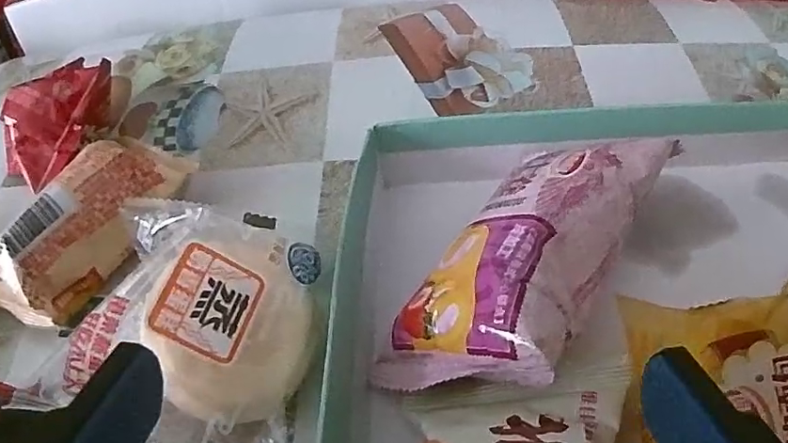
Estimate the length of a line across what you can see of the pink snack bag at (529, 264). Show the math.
True span: about 4.0 cm
Edge pixels: (465, 229), (589, 297)
Apparent span = sqrt((589 - 465)^2 + (297 - 229)^2) = 141 px
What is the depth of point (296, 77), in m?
0.29
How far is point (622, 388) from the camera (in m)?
0.14
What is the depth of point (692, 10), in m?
0.30
